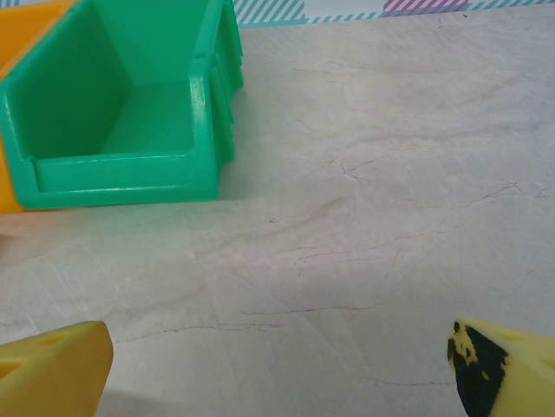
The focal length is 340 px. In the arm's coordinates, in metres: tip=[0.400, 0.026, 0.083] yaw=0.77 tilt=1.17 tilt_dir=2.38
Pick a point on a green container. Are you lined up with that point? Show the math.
Green container: at (130, 113)
Where the gripper would land, going straight down: (296, 397)
Gap right in the image ≈ -0.134 m
Gap up in the image ≈ 0.223 m
Image right, in the arm's axes = (cos(yaw), sin(yaw)) = (cos(0.77), sin(0.77)) = (0.718, 0.696)
Image up, in the arm's axes = (-sin(yaw), cos(yaw)) = (-0.696, 0.718)
Move = gap right × image right + gap up × image up = -0.134 × (0.718, 0.696) + 0.223 × (-0.696, 0.718) = (-0.251, 0.067) m
Target = tip + move = (0.400, 0.026) + (-0.251, 0.067) = (0.149, 0.093) m
Distance to move = √((-0.251)² + 0.067²) = 0.260 m
Lined up (within 0.02 m)? 0.260 ≥ 0.02, so no
